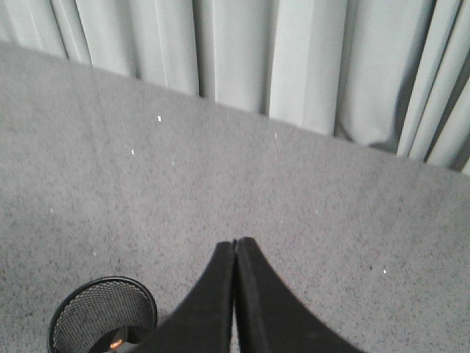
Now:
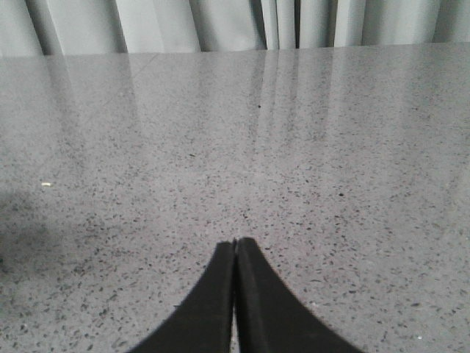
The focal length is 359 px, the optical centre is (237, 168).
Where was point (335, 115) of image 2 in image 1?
[432, 312]
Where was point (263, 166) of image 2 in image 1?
out of view
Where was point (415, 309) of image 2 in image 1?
out of view
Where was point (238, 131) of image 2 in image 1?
[345, 303]
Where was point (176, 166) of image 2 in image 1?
hidden
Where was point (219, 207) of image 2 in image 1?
out of view
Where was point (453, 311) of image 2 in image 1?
out of view
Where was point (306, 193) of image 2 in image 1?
out of view
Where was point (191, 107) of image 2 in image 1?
[312, 245]
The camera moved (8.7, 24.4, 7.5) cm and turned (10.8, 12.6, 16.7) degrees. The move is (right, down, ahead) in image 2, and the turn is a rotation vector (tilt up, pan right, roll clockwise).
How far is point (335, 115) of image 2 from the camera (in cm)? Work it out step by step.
Same point in image 1: (432, 312)
Lens distortion: small
With the camera's turn undone = (432, 312) rotated by (-10.8, -12.6, -16.7) degrees = (391, 325)
Shift in y = 325 - 115 = 210 px
Pixels from centre = 325 - 168 = 157 px
Depth = (focal length * move down - pixels from centre * move ahead) / shift = (359 * 24.4 - 157 * 7.5) / 210 = (8759.6 - 1177.5) / 210 = 7582.1 / 210 = 36.1 cm
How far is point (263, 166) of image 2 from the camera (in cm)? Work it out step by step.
Same point in image 1: out of view, so can't triangulate
Depth ~ 28.6 cm
